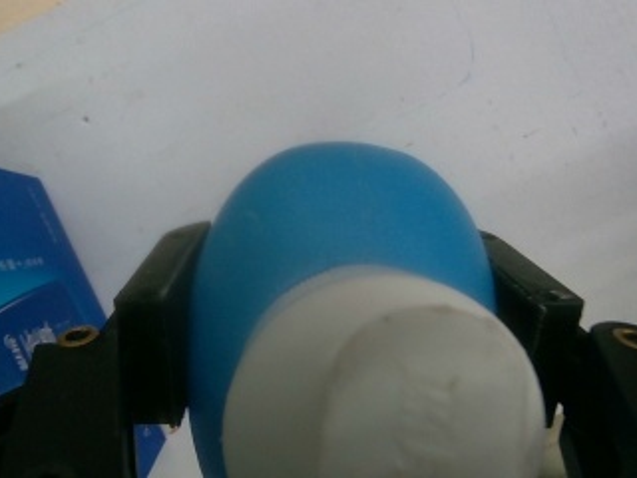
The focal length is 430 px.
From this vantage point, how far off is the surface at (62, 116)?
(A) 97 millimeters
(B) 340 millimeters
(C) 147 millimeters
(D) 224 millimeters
B
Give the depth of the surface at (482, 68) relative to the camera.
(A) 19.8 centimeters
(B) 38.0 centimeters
B
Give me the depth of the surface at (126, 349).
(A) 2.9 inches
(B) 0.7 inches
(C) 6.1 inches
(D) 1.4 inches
A
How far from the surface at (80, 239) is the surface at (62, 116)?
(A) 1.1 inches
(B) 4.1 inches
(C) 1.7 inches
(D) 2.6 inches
B
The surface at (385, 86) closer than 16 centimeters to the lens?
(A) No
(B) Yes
A
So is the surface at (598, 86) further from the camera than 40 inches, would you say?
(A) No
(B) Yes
A
